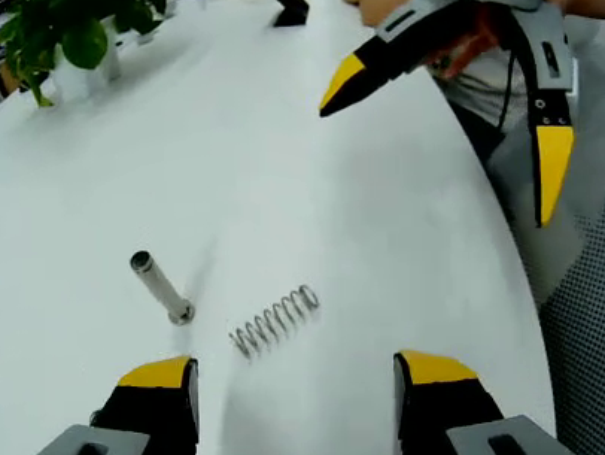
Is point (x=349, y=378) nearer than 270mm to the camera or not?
yes
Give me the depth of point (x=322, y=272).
198mm
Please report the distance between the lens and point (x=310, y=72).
402mm
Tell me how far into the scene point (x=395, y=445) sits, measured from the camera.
127mm
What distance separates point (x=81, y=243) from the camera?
222mm
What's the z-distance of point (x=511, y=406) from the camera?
129mm
